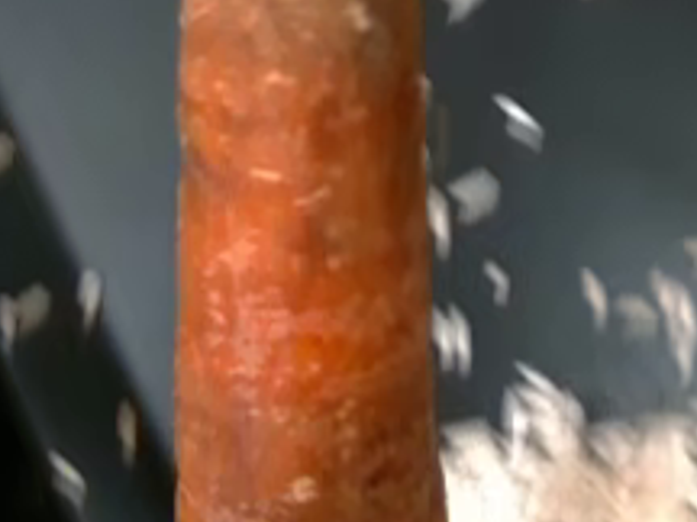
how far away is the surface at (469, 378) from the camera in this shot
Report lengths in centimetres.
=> 15.5cm.
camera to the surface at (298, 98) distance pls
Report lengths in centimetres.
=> 7.5cm.
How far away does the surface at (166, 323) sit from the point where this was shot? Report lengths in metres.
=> 0.160m.
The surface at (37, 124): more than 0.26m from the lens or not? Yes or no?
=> No.
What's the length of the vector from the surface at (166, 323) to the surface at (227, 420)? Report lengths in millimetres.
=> 82mm.
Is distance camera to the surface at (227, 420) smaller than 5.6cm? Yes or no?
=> No.
